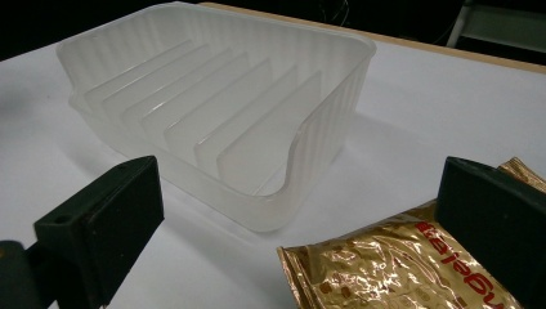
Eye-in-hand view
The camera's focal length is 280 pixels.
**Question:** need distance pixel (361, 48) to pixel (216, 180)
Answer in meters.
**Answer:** 0.139 m.

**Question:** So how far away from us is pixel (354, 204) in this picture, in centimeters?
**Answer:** 21.1 cm.

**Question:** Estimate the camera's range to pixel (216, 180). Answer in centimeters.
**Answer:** 16.8 cm.

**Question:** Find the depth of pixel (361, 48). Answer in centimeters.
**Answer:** 20.2 cm.

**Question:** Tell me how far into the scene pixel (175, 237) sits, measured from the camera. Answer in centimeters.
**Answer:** 20.0 cm.

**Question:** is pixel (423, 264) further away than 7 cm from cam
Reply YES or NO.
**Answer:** YES.

